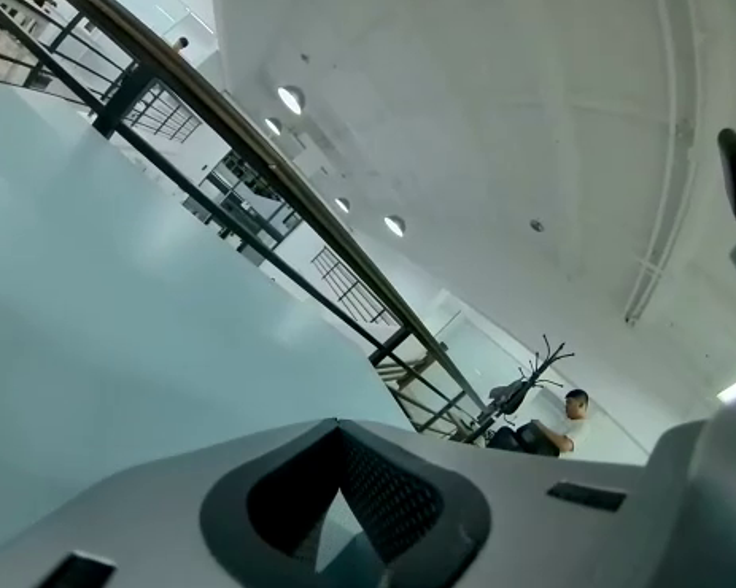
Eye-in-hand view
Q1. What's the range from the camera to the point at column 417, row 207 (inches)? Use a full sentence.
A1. The point at column 417, row 207 is at a depth of 186.5 inches.

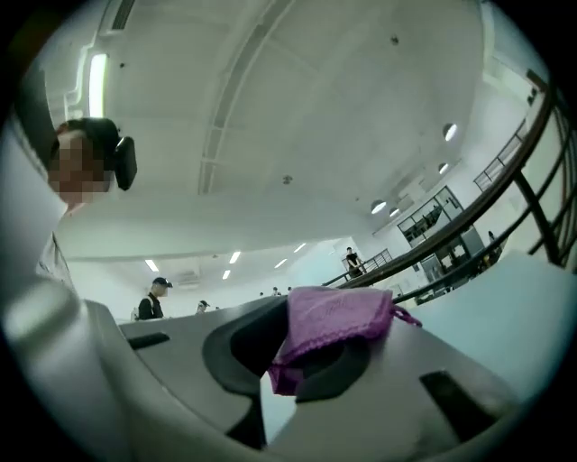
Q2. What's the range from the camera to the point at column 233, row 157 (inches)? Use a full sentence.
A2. The point at column 233, row 157 is at a depth of 89.6 inches.

